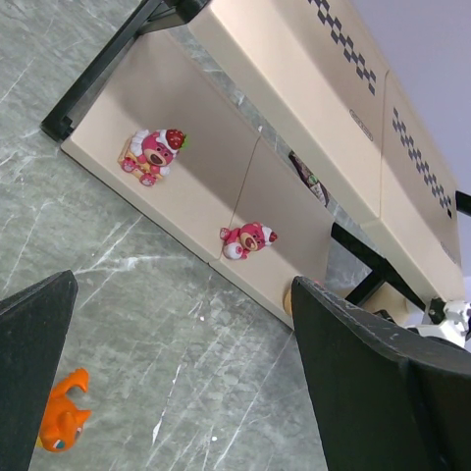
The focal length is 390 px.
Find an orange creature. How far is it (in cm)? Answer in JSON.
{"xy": [64, 412], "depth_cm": 29.8}
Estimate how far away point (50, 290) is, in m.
0.127
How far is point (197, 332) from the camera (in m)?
0.476
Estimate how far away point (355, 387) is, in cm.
8.9
